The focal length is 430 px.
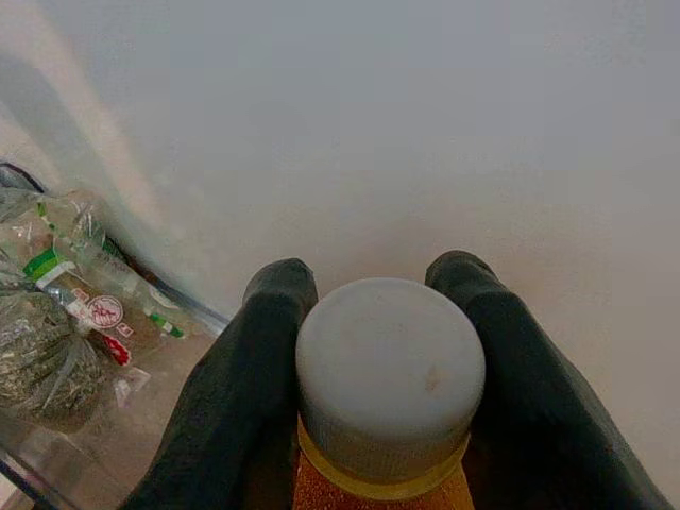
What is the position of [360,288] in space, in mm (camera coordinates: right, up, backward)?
(3, -7, -73)

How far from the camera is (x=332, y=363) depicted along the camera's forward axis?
0.205ft

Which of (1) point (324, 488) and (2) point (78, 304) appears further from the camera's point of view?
(2) point (78, 304)

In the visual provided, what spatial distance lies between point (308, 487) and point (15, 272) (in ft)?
0.813

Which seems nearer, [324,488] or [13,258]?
[324,488]

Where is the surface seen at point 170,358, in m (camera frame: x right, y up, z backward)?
(-0.116, -0.074, -0.291)

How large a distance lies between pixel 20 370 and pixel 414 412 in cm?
24.9

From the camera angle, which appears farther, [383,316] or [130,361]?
[130,361]

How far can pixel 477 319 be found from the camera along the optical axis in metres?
0.070

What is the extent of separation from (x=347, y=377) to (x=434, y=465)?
2.1 cm

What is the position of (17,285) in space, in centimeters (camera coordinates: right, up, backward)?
(-18.1, -2.0, -23.8)

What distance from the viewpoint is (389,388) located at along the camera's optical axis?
0.196 ft

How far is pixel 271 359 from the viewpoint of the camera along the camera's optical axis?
62mm

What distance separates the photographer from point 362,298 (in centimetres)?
7.0

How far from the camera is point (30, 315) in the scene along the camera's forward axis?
0.235 m

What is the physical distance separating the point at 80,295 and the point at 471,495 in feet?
0.856

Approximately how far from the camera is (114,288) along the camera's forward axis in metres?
0.268

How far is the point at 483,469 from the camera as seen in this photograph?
65 mm

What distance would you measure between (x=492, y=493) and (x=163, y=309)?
0.254 m

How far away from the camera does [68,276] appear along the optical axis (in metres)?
0.255
